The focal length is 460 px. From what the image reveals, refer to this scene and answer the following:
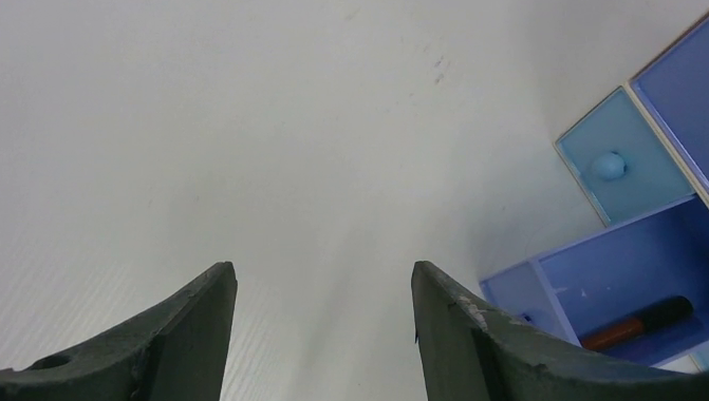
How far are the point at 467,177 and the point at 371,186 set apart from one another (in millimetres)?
72

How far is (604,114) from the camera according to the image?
0.304 metres

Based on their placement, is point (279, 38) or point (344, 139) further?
point (279, 38)

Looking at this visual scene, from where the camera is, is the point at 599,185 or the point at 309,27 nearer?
the point at 599,185

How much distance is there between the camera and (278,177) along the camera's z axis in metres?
0.321

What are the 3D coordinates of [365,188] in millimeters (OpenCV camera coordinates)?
(7, -8, 326)

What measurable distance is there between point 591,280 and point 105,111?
1.193ft

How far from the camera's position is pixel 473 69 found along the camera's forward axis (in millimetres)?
372

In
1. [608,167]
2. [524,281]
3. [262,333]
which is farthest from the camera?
[608,167]

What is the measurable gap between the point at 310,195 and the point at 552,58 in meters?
0.232

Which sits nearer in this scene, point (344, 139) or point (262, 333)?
point (262, 333)

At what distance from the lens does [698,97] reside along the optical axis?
0.247 m

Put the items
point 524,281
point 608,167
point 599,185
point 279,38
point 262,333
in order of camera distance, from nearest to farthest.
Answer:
point 524,281 → point 262,333 → point 608,167 → point 599,185 → point 279,38

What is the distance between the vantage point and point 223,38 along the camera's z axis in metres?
0.354

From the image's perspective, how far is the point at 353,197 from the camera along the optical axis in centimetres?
32.3

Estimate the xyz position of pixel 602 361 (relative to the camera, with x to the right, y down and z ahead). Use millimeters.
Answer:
(40, 26, 75)

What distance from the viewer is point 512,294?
0.274 meters

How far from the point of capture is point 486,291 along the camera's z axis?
305 mm

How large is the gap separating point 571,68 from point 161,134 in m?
0.326

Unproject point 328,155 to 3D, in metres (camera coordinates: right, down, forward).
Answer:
(-0.020, -0.032, 0.331)

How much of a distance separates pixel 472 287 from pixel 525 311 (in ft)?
0.162

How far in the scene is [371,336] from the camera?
29.2 centimetres

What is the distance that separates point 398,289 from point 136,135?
0.214m
